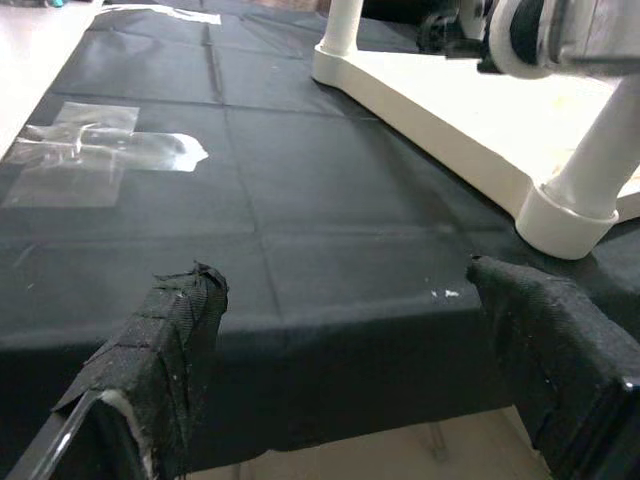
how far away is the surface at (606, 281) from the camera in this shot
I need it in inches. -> Around 11.0 inches.
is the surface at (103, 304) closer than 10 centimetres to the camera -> No.
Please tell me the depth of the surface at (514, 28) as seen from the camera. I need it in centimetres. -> Around 25.2 centimetres.
